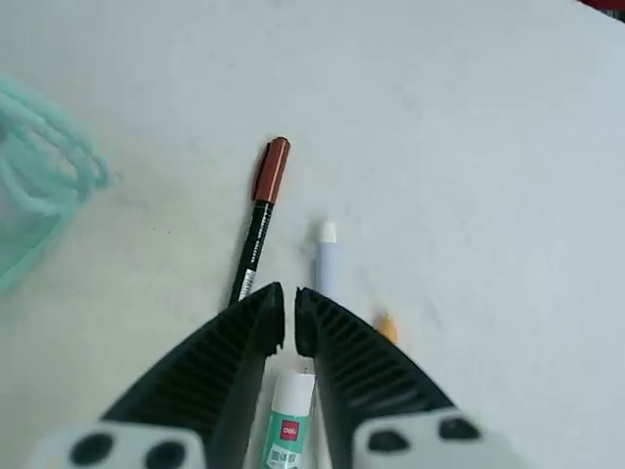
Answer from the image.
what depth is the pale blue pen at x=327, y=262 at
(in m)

The estimated depth of the pale blue pen at x=327, y=262 from the camera is 0.258m.

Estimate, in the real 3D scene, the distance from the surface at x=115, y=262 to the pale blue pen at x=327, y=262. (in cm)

The vector from the surface at x=115, y=262 to the pale blue pen at x=327, y=262 has a length of 11.7cm.

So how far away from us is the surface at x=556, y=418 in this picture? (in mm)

In camera coordinates, the surface at x=556, y=418 has a depth of 256mm.

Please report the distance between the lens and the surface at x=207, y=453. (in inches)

The surface at x=207, y=453 has a depth from the camera of 3.0in.

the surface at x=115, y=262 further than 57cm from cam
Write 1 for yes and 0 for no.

0

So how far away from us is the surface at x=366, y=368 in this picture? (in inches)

The surface at x=366, y=368 is at a depth of 3.8in.

